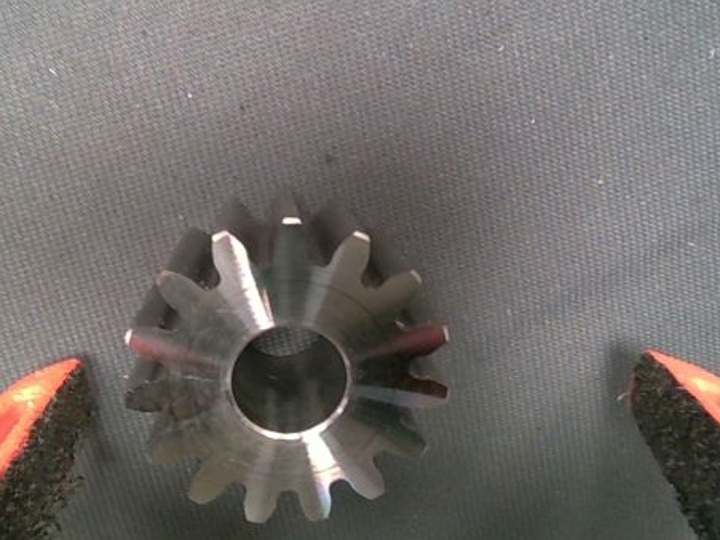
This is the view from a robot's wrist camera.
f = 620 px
The spot at (620, 208) is how far from the camera? No need to be exact.
~10 centimetres.
I'd like the distance from the camera to the spot at (538, 29). No need to be exact.
~10 centimetres.
Is the spot at (323, 417) nearer to the point the photo was taken from than the spot at (530, 473)?
Yes.
Report the depth value at the spot at (300, 342). No need to be exact.
~9 centimetres.
Report the point-to-point distance between the spot at (538, 29) and the spot at (323, 417). No need to be exact.
~7 centimetres.
